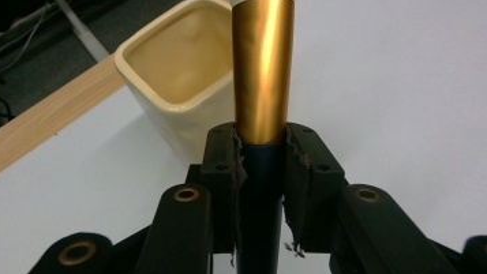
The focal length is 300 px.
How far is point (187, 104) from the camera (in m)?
0.152
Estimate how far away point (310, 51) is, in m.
0.310
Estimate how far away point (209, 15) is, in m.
0.207
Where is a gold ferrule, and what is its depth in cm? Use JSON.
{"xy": [262, 15], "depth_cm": 8.0}
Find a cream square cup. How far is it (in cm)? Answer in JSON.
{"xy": [172, 60], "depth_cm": 22.1}
